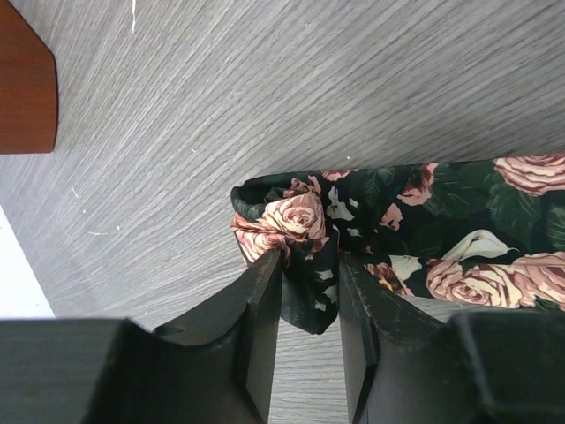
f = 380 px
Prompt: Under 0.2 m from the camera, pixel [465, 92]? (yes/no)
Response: Yes.

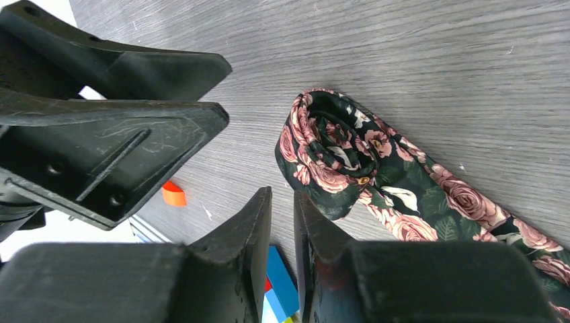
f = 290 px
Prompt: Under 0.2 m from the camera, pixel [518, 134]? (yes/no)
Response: Yes.

